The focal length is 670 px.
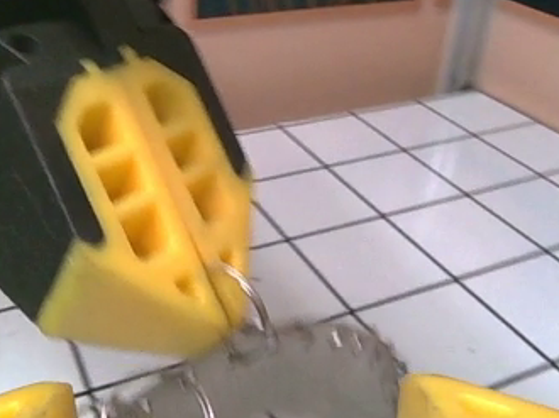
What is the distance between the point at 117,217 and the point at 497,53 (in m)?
0.879

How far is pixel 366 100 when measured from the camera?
911 millimetres

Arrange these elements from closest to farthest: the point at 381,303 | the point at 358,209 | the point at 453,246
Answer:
the point at 381,303 < the point at 453,246 < the point at 358,209

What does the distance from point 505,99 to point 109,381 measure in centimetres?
68.4

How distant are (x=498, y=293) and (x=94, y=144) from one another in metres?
0.465

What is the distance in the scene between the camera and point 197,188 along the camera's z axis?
5.95 inches

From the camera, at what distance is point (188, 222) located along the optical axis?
141mm

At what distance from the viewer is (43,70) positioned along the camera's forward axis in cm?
12.9

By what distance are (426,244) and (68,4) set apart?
489mm

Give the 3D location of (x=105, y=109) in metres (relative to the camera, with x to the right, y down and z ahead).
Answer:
(-0.036, -0.021, 0.137)

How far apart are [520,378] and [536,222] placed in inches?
8.20

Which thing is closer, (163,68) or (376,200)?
(163,68)

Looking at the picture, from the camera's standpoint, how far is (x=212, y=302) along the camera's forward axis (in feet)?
0.458

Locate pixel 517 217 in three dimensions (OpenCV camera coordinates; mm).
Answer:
(220, 7, 644)

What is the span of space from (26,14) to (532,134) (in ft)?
2.467

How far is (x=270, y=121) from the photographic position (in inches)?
33.30

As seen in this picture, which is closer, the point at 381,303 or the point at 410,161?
the point at 381,303

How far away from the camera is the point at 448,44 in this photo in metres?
0.937

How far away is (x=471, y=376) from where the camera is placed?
1.537ft

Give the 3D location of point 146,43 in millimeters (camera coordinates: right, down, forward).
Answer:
(-30, -38, 150)

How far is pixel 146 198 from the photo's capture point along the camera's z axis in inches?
5.38

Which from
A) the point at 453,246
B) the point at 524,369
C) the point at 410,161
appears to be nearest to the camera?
the point at 524,369

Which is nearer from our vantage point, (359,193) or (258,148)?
(359,193)
